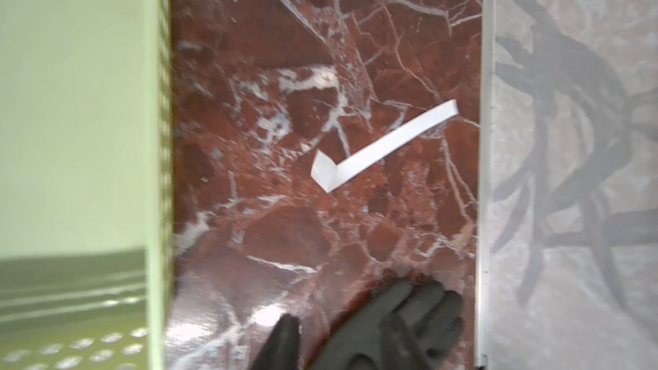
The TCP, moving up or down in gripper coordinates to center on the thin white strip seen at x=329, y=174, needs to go 1.3in down.
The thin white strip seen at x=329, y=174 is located 6.3in from the end effector's fingertips.
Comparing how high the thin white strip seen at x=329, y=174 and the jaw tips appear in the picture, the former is higher.
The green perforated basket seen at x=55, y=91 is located 8.5in from the end effector's fingertips.
